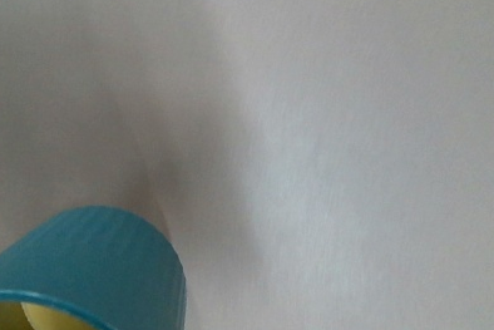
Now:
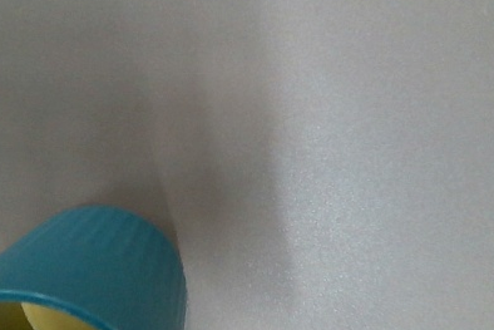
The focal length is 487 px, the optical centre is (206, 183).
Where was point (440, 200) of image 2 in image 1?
[355, 178]
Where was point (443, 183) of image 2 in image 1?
[355, 163]
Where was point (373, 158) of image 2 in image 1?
[290, 151]
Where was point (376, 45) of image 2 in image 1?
[276, 53]
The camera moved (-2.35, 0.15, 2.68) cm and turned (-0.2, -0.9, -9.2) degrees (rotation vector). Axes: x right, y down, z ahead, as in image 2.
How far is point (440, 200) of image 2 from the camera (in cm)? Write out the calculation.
In image 1: (355, 178)
Lens distortion: small
Corrected for the turn = (355, 178) rotated by (0.2, 0.9, 9.2) degrees = (362, 201)
Disparity in x = 362 - 440 = -78 px
Pixels from centre = 362 - 206 = 156 px
Depth = (focal length * move right - pixels from centre * move ahead) / disparity = (487 * (-2.35) - 156 * 2.68) / (-78) = (-1144.45 - 418.08) / (-78) = -1562.53 / (-78) = 20.0 cm
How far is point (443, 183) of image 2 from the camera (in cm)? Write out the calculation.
In image 1: (355, 163)
Lens distortion: small
Corrected for the turn = (355, 163) rotated by (0.2, 0.9, 9.2) degrees = (365, 186)
Disparity in x = 365 - 443 = -78 px
Pixels from centre = 365 - 206 = 159 px
Depth = (focal length * move right - pixels from centre * move ahead) / disparity = (487 * (-2.35) - 159 * 2.68) / (-78) = (-1144.45 - 426.12) / (-78) = -1570.57 / (-78) = 20.1 cm
